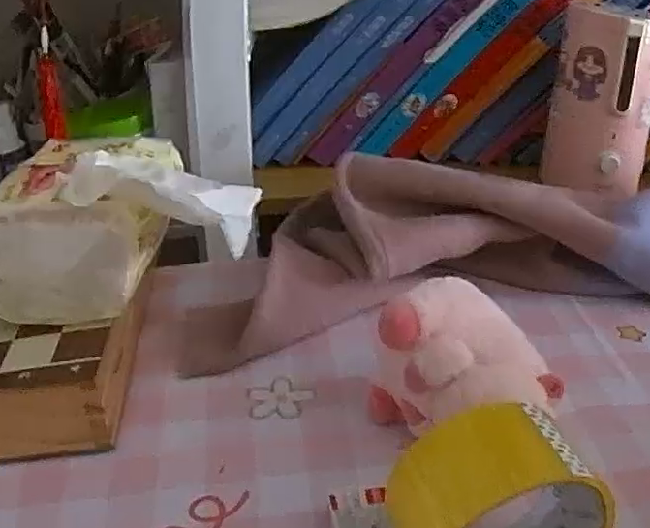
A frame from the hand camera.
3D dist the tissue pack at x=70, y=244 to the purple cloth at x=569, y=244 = 0.323 m.
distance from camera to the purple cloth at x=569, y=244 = 0.485 m.
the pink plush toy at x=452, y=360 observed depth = 0.336 m.
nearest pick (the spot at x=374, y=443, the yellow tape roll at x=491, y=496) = The yellow tape roll at x=491, y=496.
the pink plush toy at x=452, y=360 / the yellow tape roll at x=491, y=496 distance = 0.113 m.
